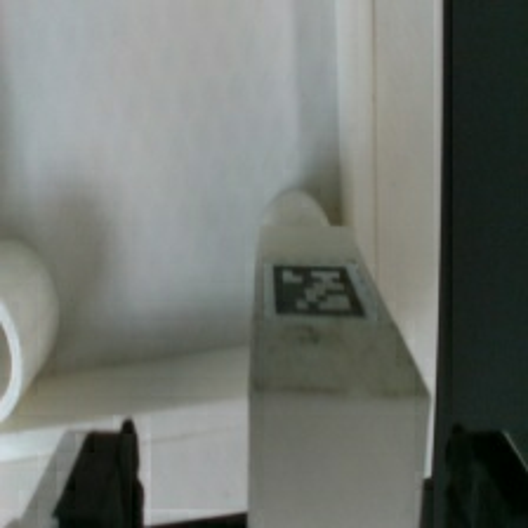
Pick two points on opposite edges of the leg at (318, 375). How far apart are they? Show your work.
Actual span ≈ 3.1 cm
Opposite edges: (253, 375), (420, 375)
Span in pixels = 420 - 253 = 167 px
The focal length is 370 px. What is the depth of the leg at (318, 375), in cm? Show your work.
Depth = focal length * actual span / span in pixels = 370 * 3.1 / 167 = 6.9 cm
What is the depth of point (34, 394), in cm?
15.2
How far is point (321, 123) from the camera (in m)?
0.147
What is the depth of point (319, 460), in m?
0.068
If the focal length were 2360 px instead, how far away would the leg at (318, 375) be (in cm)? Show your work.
Depth = focal length * actual span / span in pixels = 2360 * 3.1 / 167 = 43.8 cm
